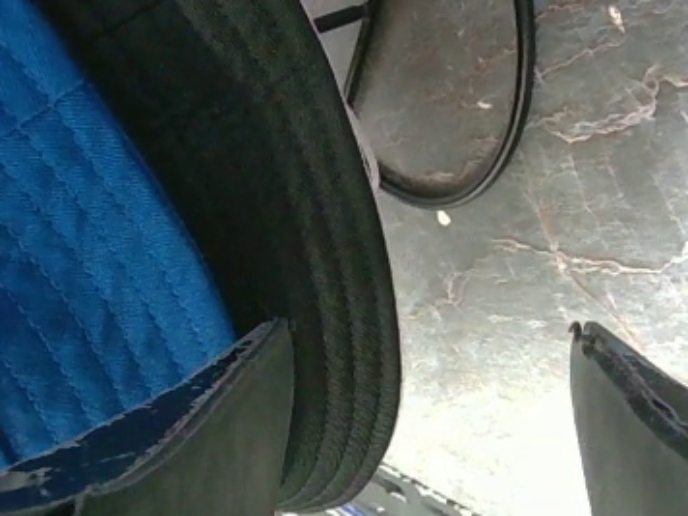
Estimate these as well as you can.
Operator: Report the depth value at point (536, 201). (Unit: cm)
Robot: 22 centimetres.
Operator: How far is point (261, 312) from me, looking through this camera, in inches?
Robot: 6 inches.
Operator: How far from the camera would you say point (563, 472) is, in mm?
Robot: 271 millimetres.
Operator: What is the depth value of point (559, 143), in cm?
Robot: 21 centimetres.
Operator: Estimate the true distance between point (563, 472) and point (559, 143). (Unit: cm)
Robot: 13 centimetres.
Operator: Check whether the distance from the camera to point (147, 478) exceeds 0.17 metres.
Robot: No.
